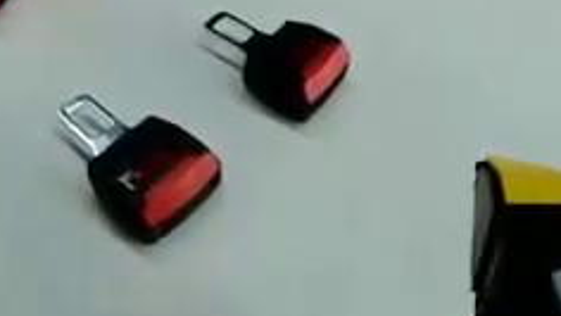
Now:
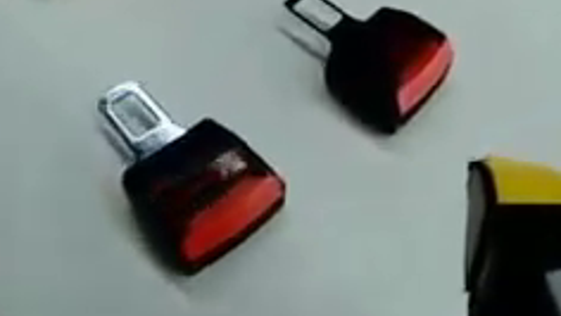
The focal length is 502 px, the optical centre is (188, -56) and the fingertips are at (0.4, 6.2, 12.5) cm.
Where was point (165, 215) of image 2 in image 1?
[124, 195]
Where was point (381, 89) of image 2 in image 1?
[291, 86]
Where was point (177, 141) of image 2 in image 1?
[127, 135]
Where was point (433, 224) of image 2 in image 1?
[348, 191]
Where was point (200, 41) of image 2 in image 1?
[136, 59]
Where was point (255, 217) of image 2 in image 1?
[200, 191]
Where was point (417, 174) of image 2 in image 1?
[329, 154]
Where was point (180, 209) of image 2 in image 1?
[137, 190]
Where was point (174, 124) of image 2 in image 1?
[123, 123]
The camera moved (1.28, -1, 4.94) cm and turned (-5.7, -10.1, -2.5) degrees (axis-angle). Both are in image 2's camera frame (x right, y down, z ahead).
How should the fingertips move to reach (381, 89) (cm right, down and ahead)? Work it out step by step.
In image 1: (291, 86)
Lens distortion: too large to triangulate
Depth ≈ 19.8 cm
Right of the camera ≈ 8.3 cm
Down from the camera ≈ 6.2 cm
Offset = (right, down, depth) - fingertips = (8.3, 6.2, 19.8) - (0.4, 6.2, 12.5) = (7.9, 0.0, 7.3) cm
Between the fingers? no
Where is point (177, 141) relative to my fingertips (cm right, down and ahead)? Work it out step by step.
In image 1: (127, 135)
Lens distortion: significant, but it mostly cancels in the depth
Without the rotation = (127, 135) rotated by (5.7, 10.1, 2.5) degrees = (209, 78)
Disparity in y = 78 - 141 = -63 px
Pixels from centre = 78 - (-56) = 134 px
Depth = (focal length × move down - pixels from centre × move ahead) / disparity = (502 × (-1) - 134 × 4.94) / (-63) = (-502 - 661.96) / (-63) = -1163.96 / (-63) = 18.5 cm
Right of the camera ≈ -0.5 cm
Down from the camera ≈ 7.6 cm
Offset = (right, down, depth) - fingertips = (-0.5, 7.6, 18.5) - (0.4, 6.2, 12.5) = (-0.9, 1.4, 6.0) cm
Between the fingers? no
